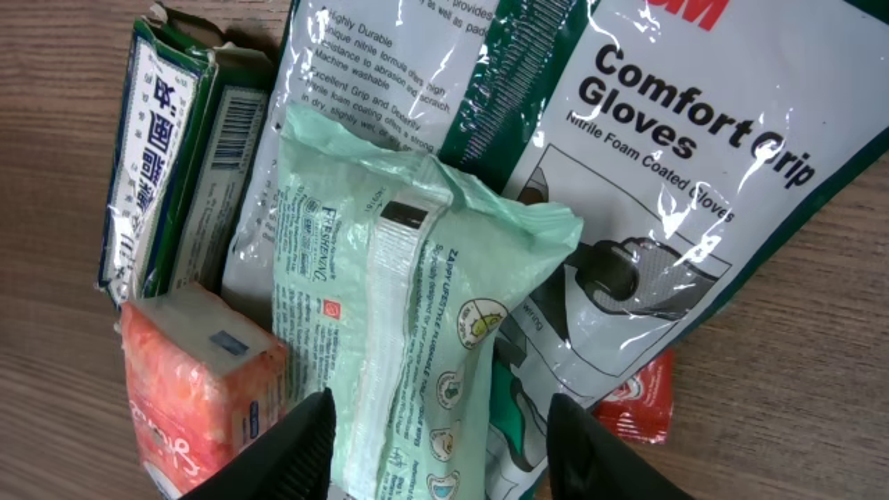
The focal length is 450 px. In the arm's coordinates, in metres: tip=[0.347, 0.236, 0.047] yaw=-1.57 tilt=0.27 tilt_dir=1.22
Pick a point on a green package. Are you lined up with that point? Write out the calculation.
Green package: pixel (414, 256)
Where the gripper would land: (452, 379)
Offset right in the image ~ -0.010 m
Offset up in the image ~ 0.030 m
Image right, in the arm's axes = (cos(yaw), sin(yaw)) = (cos(-1.57), sin(-1.57)) = (0.001, -1.000)
Image up, in the arm's axes = (-sin(yaw), cos(yaw)) = (1.000, 0.001)
Move = offset right * image right + offset up * image up = -0.010 * (0.001, -1.000) + 0.030 * (1.000, 0.001) = (0.030, 0.010) m
Goal = tip + move = (0.347, 0.236) + (0.030, 0.010) = (0.377, 0.246) m
Length of the move = sqrt(0.030**2 + 0.010**2) = 0.032 m
Lined up (within 0.02 m)? 0.032 >= 0.02, so no
